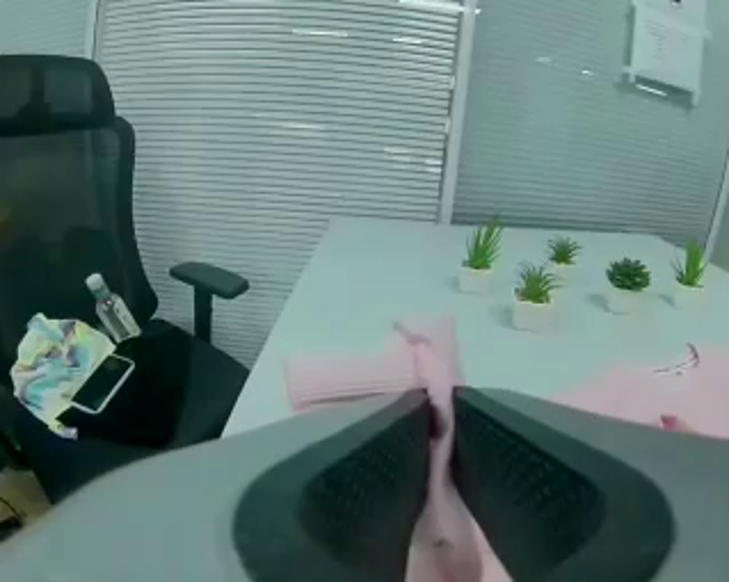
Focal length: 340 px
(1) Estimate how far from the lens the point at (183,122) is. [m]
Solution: Depth: 0.860 m.
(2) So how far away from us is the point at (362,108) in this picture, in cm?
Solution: About 82.4 cm from the camera.
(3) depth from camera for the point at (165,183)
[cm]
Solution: Somewhere near 94.3 cm.
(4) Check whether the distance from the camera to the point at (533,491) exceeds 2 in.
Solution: yes
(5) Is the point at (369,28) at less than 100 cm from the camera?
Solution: yes
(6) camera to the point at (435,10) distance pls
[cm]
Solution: Its depth is about 69.0 cm.
